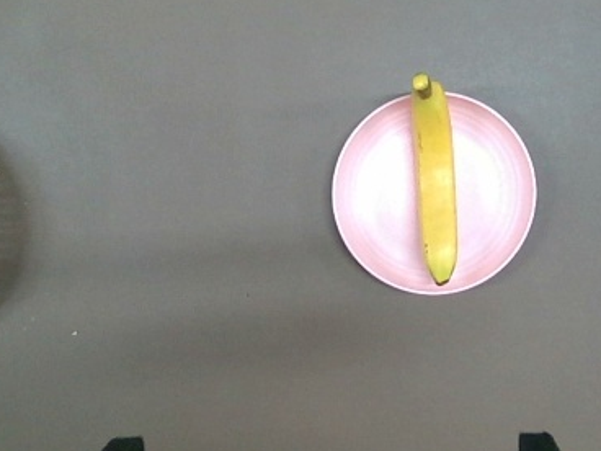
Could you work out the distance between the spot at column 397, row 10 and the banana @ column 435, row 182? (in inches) 7.0 inches
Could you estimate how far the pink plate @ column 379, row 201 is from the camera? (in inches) 24.4 inches
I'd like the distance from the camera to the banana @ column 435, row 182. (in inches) 22.3 inches
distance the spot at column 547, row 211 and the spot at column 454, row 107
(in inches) 5.5 inches
